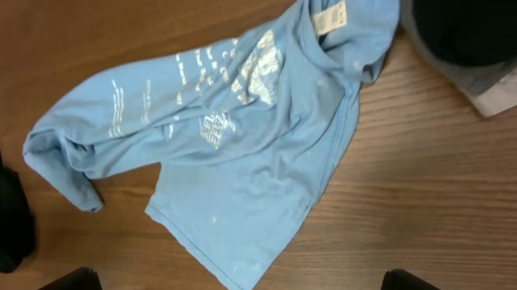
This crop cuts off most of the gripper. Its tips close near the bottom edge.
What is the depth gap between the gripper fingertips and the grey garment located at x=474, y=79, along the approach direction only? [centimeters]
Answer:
19.9 cm
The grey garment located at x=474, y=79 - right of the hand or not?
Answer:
yep
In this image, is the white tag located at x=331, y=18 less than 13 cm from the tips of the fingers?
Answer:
nope
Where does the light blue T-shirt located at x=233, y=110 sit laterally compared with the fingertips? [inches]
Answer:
left by 0.4 in
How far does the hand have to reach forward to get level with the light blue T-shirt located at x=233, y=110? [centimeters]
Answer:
33.5 cm
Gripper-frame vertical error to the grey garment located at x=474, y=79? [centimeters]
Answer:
up by 3.3 cm
